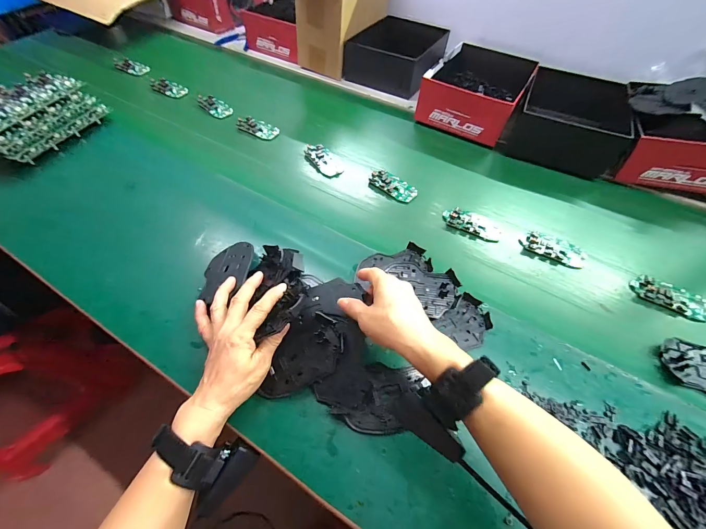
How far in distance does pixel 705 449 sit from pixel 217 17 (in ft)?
4.257

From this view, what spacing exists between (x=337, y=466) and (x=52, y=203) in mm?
662

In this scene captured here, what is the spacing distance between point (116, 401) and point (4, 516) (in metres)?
0.333

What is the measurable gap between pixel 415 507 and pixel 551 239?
16.84 inches

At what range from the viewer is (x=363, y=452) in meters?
0.329

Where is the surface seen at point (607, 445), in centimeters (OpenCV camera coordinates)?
(27.9, 19.9, 33.7)

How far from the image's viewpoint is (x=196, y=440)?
0.293 m

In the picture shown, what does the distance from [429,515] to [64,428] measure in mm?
1162

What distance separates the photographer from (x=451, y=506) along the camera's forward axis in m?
0.304

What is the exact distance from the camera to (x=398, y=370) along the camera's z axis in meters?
0.375

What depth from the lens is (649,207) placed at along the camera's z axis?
57.0cm

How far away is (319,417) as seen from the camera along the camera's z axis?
1.131ft

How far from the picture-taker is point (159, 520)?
10.33 inches

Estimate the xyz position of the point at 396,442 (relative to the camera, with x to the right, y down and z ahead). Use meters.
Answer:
(0.047, 0.194, 0.334)

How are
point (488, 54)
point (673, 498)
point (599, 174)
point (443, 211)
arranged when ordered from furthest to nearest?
point (488, 54) > point (599, 174) > point (443, 211) > point (673, 498)

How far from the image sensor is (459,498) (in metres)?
0.306

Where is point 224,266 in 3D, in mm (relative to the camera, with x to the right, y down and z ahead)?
(-180, 3, 432)

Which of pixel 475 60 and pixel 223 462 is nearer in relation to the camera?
pixel 223 462

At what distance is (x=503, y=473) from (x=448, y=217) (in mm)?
369

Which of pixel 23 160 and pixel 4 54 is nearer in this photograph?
pixel 23 160

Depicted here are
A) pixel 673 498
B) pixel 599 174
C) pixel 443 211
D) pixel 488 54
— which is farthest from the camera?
pixel 488 54

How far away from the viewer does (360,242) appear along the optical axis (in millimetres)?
488

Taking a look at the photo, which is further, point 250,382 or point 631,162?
point 631,162
